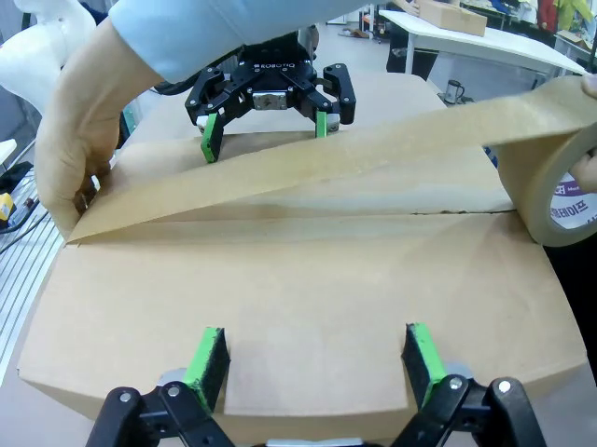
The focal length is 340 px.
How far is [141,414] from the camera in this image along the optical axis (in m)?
0.087

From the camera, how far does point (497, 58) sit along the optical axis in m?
1.265

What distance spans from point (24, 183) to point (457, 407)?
1.155 meters

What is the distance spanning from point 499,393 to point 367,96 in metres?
0.589

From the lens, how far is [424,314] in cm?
17.7

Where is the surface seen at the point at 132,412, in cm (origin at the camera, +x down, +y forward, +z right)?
(5.3, 8.5, -4.8)

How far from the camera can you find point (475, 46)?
1.232 meters

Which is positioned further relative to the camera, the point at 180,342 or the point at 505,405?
the point at 180,342

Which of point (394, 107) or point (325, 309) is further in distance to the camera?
point (394, 107)

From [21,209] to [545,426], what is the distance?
3.438 ft

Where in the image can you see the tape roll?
(560, 186)

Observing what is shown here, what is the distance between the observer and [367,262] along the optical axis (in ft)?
0.680

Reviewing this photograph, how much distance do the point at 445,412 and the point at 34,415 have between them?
1.155ft

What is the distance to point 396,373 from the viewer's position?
0.154 m

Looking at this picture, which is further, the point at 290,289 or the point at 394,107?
the point at 394,107

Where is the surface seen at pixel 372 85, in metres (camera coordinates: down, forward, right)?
(-0.297, 0.622, 0.159)

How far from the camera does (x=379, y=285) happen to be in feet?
0.633

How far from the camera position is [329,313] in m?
0.182
